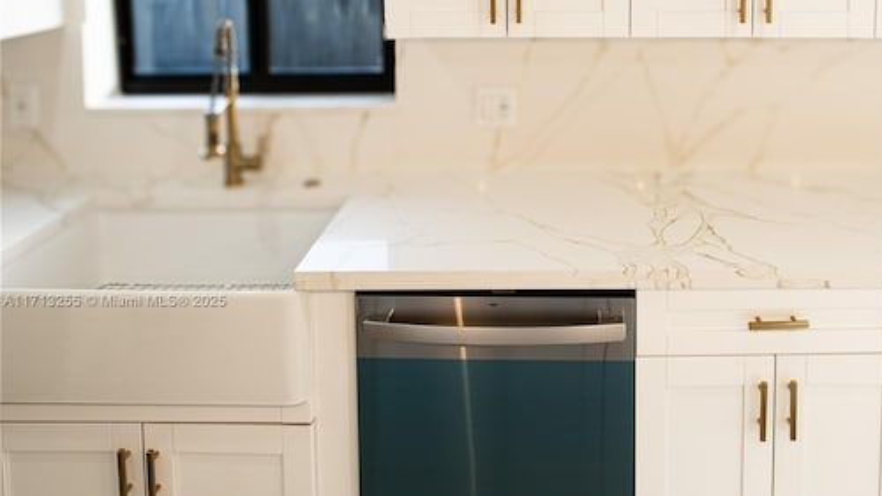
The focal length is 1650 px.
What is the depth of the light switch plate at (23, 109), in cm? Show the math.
Edge pixels: (23, 84), (23, 129)
Real size ≈ 10.6 cm
Size in the image = 129 − 84 = 45 px
Depth = focal length × real size ÷ size in the image = 1650 × 10.6 ÷ 45 = 388.7 cm
